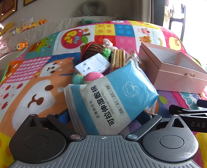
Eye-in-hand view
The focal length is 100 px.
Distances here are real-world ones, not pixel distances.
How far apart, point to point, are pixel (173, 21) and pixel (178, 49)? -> Close to 290.3cm.
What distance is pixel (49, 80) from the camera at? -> It's about 22.5cm away.
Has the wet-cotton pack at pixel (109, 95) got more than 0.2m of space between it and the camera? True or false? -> false
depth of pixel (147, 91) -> Close to 10.9cm.
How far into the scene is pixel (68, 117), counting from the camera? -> Around 11.1cm.
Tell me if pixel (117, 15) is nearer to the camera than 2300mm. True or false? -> true
